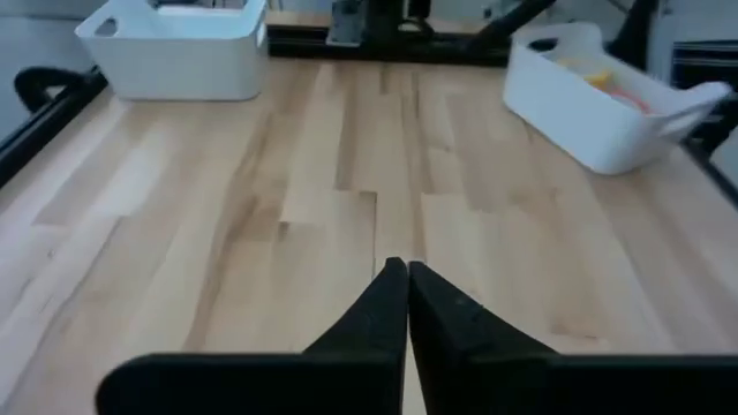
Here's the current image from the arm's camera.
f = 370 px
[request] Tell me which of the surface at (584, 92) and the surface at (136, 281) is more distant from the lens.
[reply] The surface at (584, 92).
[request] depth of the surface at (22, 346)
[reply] ~21.0 centimeters.
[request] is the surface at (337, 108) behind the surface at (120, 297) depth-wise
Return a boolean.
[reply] True
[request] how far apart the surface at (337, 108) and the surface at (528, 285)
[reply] ~25.4 centimeters.
